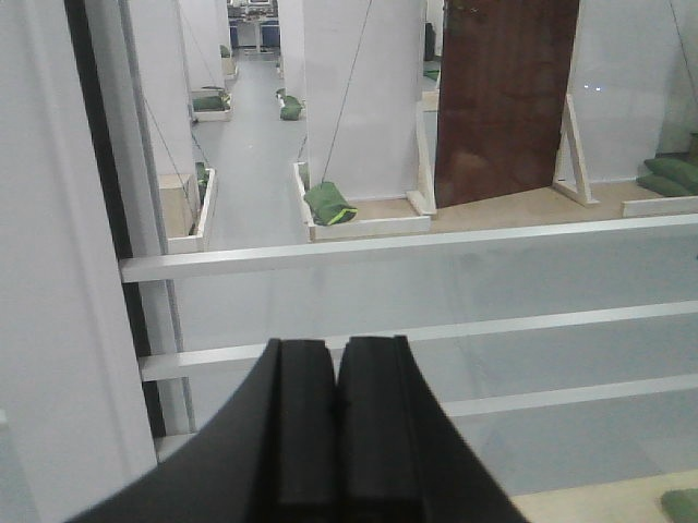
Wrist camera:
Operator: I'm trying to tell which is farther from the camera, the point at (37, 32) or the bars at (326, 255).
A. the bars at (326, 255) B. the point at (37, 32)
Robot: A
Operator: camera to the point at (70, 359) distance pls
A. 18.5 centimeters B. 6.5 centimeters C. 10.9 centimeters D. 31.3 centimeters
Robot: D
Operator: What is the true 3D distance from the bars at (326, 255) to the point at (37, 32)?
A. 35.0 centimeters B. 18.5 centimeters C. 9.8 centimeters
Robot: B
Operator: The point at (396, 359) is how far from the camera?
A. 3.8 centimeters B. 10.1 centimeters C. 6.2 centimeters D. 2.3 centimeters
Robot: B
Operator: What's the distance to the point at (623, 220) from the camera position?
A. 35.6 centimeters B. 57.7 centimeters
Robot: A
Operator: The point at (248, 333) and the point at (396, 359): distance?
A. 25.6 centimeters B. 40.6 centimeters
Robot: A
Operator: Tell me which of the point at (248, 333) and the point at (60, 224) is more distant from the lens.
A. the point at (60, 224) B. the point at (248, 333)
Robot: B
